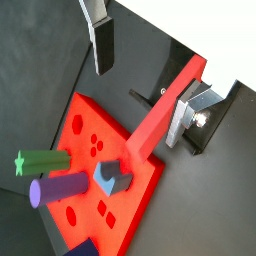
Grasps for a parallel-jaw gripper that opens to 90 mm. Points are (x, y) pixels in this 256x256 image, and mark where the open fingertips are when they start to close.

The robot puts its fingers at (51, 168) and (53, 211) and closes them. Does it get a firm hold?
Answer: Yes

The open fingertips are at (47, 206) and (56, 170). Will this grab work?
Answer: Yes

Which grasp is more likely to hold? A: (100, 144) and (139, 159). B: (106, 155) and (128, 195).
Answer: B

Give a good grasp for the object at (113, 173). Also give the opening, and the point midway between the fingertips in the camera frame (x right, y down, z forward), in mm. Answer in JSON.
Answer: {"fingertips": [[99, 158], [133, 198]], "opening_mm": 82, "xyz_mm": [-16, 60, 260]}

